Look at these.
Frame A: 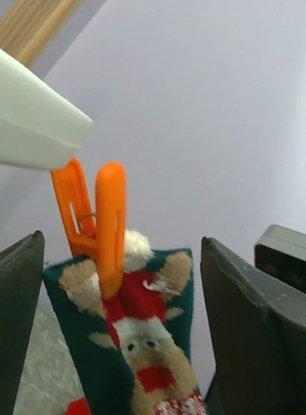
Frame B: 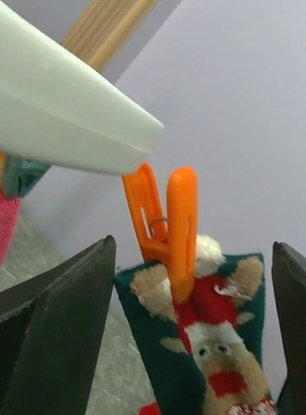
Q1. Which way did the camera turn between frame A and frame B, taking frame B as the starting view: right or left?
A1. right

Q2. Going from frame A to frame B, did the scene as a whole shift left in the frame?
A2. no

